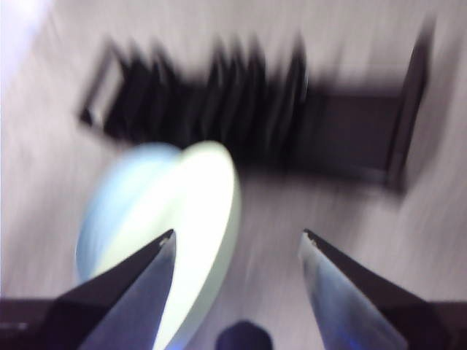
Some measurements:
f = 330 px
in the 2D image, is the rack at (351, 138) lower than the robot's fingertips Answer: No.
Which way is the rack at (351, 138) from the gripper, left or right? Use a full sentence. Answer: Aligning the TCP with the rack at (351, 138) requires a shift to the right.
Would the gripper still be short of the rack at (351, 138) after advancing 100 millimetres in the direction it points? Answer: yes
